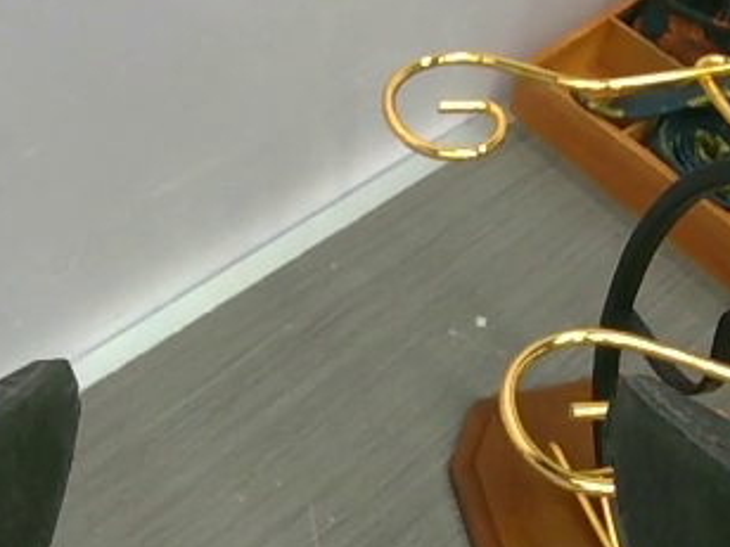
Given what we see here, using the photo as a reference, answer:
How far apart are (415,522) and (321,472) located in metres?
0.057

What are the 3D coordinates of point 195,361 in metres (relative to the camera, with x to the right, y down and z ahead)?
(-0.098, 0.051, 0.537)

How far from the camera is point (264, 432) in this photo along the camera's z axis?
0.514 meters

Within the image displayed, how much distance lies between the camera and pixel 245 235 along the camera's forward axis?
22.93 inches

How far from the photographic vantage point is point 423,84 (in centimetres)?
60.3

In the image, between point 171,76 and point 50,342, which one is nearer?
point 171,76

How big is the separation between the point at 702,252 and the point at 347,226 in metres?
0.227

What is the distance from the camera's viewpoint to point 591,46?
0.667m

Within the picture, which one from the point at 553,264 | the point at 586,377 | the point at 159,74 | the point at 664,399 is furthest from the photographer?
the point at 553,264

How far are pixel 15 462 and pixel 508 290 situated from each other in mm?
478

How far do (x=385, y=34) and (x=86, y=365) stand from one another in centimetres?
25.7

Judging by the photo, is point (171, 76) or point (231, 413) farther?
point (231, 413)

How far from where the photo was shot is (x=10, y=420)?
12.0cm

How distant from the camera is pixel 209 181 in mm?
521

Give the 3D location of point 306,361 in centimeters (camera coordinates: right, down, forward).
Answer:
(-3.4, 5.1, 54.2)

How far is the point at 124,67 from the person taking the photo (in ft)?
1.378

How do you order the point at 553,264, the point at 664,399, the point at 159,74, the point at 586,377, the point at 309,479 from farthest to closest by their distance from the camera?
the point at 553,264 → the point at 586,377 → the point at 309,479 → the point at 159,74 → the point at 664,399

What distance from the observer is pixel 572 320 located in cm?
57.0

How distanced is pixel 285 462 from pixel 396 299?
0.126m

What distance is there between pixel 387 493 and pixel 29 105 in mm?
267

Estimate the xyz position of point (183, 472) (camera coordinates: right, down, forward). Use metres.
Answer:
(-0.098, 0.107, 0.498)

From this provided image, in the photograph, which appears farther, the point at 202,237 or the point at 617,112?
the point at 617,112

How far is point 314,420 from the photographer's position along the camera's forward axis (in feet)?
1.707
